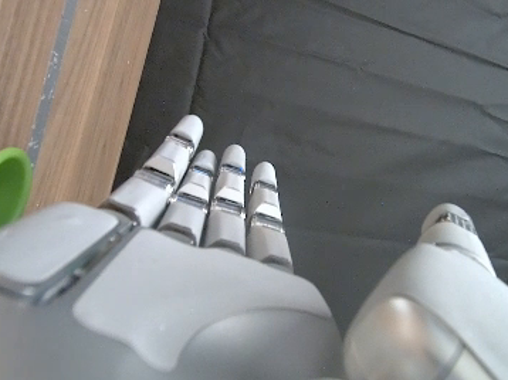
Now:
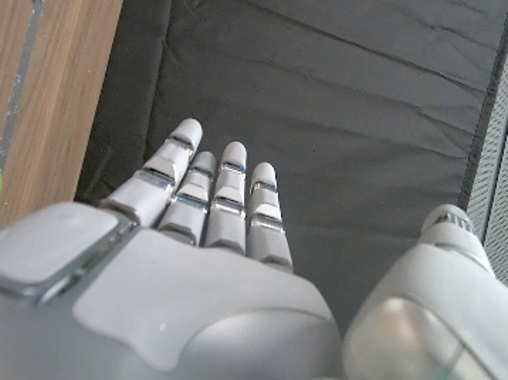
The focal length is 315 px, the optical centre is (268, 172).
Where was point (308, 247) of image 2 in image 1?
[356, 259]
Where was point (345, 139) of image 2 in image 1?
[400, 141]
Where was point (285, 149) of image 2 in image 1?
[334, 150]
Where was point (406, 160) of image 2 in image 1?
[468, 165]
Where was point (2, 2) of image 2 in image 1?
out of view
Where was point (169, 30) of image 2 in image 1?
[211, 20]
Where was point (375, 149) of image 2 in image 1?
[433, 152]
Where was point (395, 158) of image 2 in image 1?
[455, 162]
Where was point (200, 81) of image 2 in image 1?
[243, 76]
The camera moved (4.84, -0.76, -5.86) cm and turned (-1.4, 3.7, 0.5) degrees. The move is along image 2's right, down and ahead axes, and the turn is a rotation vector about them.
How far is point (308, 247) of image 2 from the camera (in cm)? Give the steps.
Match in image 1: (356, 259)
Lens distortion: small, but non-square pixels can throw off triangulation
Depth by eye ≈ 68.3 cm
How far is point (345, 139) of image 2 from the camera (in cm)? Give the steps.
Match in image 1: (400, 141)
Lens distortion: small
Without the rotation = (400, 141) rotated by (1.4, -3.7, -0.5) degrees = (377, 133)
Parallax in x = 377 - 345 = 32 px
Pixels from centre = 377 - 268 = 109 px
Depth = (focal length × move right - pixels from centre × move ahead) / parallax = (315 × 4.84 - 109 × (-5.86)) / 32 = (1524.6 - (-638.74)) / 32 = 2163.34 / 32 = 67.6 cm
